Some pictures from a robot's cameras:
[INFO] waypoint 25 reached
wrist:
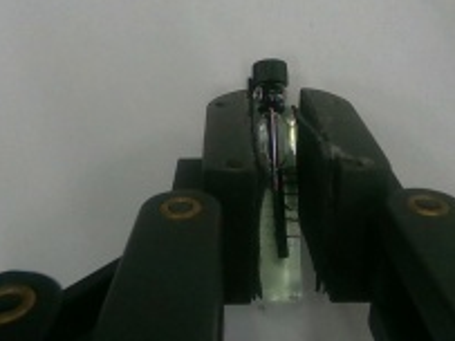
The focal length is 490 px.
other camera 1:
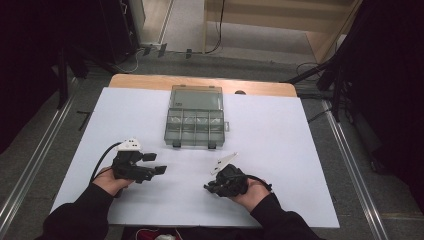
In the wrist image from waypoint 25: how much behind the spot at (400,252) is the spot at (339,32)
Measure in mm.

Approximately 44 mm.

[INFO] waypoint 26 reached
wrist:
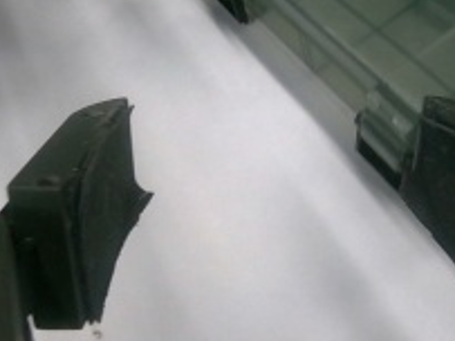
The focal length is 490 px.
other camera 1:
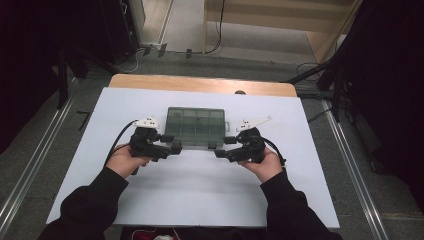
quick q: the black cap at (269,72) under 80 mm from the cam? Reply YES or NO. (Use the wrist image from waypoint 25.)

NO.

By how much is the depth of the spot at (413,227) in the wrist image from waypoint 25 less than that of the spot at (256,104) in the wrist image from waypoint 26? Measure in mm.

149 mm.

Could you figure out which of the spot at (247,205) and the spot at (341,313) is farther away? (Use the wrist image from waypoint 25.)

The spot at (341,313).

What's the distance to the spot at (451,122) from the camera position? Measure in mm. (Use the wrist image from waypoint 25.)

Approximately 105 mm.

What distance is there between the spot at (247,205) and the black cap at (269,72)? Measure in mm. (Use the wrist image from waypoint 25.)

Approximately 37 mm.

